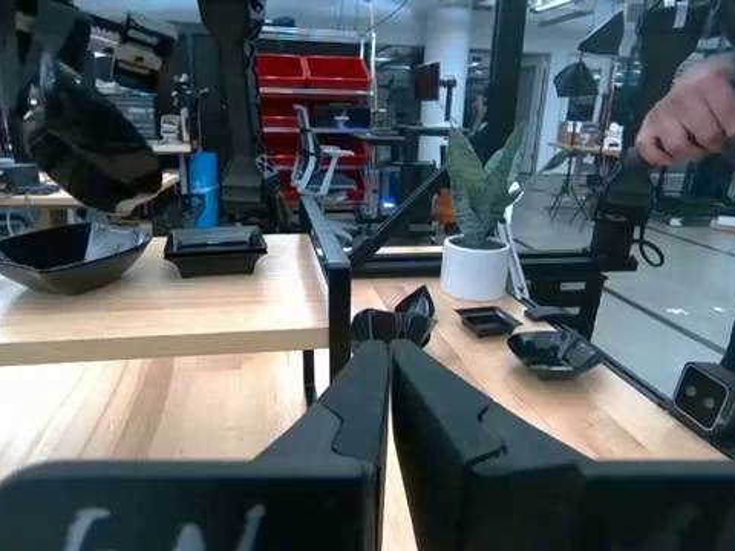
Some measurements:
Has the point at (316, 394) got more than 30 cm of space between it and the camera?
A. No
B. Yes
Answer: B
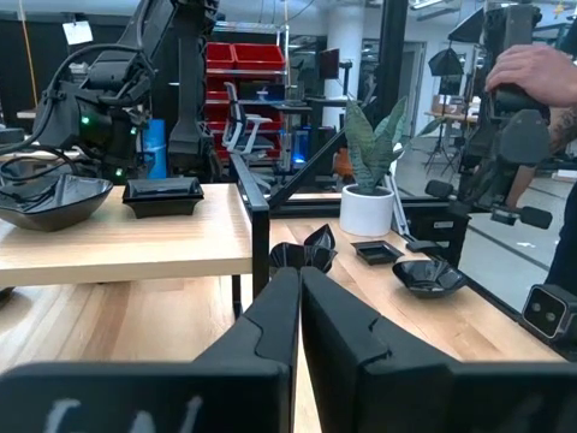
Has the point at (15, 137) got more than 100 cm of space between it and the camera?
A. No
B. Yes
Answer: B
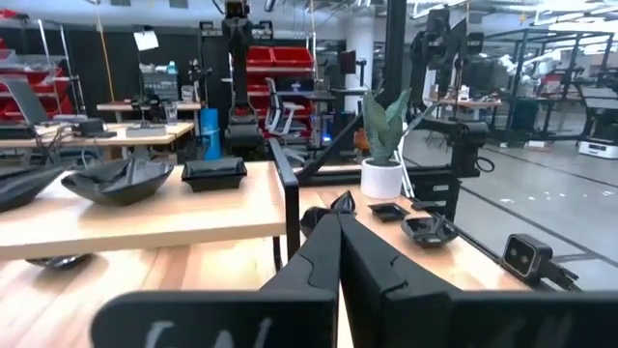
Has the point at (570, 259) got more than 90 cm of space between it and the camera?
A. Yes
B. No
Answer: A
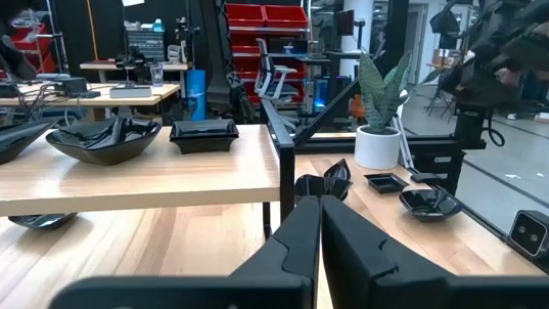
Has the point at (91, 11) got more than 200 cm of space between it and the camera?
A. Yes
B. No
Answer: A
